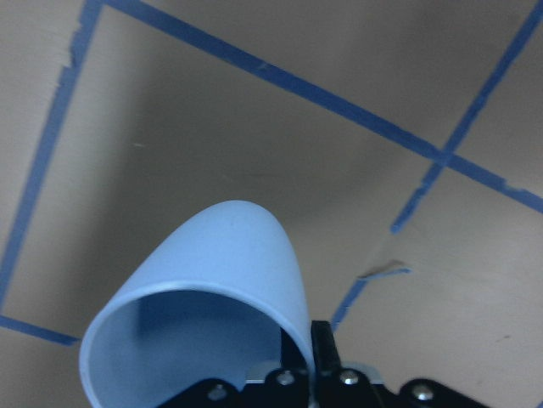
The picture puts the surface at (19,324) at a depth of 292 mm.
The real-world distance between the surface at (19,324) and the surface at (439,349) is approximately 337 mm.
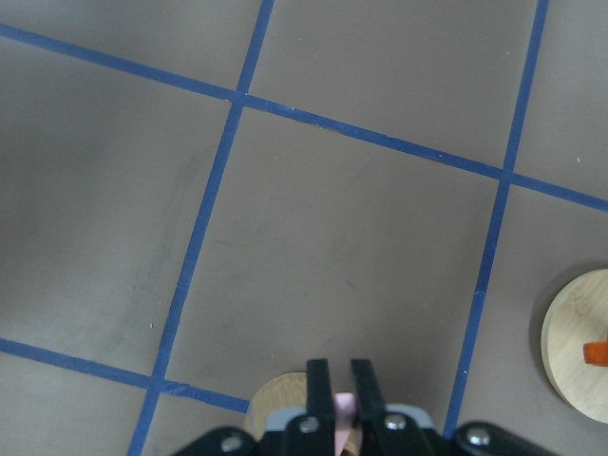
The picture puts the surface at (467,254) at a depth of 370 mm.
The real-world distance between the surface at (382,154) and the surface at (396,392) is approximately 196 mm.
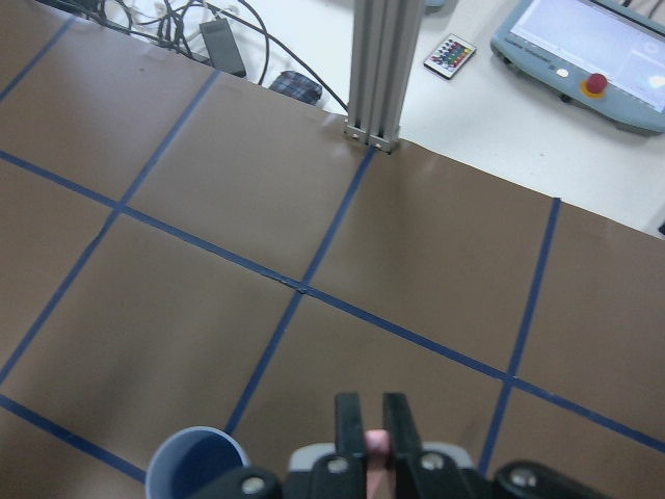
The picture puts the surface at (114,317) at a depth of 530 mm.
The real-world distance between the surface at (212,43) and the surface at (114,317) is approximately 457 mm.
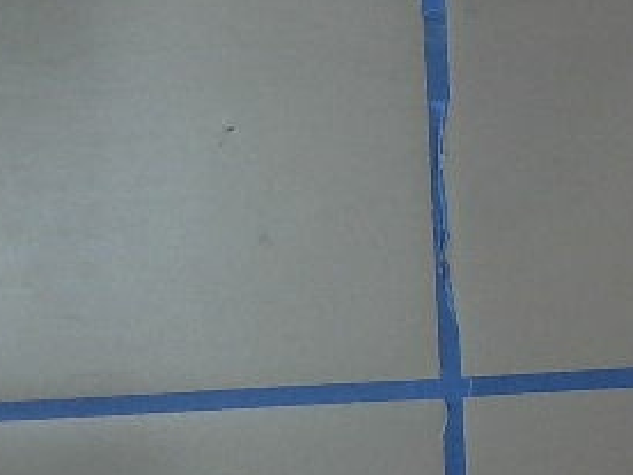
The picture puts the surface at (24,177) at a depth of 501 mm.
The real-world distance between the surface at (12,63) and the surface at (407,26) is approximately 172 mm.
